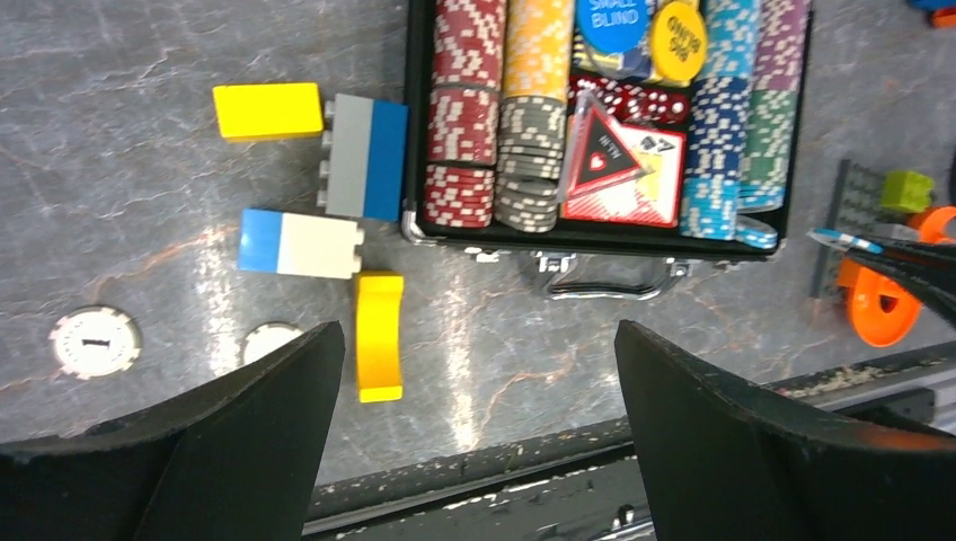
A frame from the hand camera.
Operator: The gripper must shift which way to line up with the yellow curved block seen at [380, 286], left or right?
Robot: Going by the photo, left.
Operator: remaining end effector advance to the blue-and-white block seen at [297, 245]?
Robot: Looks like 9.4 centimetres.
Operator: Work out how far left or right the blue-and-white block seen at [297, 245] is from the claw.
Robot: It's 9.7 centimetres to the left.
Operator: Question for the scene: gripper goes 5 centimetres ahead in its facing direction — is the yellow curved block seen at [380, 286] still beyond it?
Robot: yes
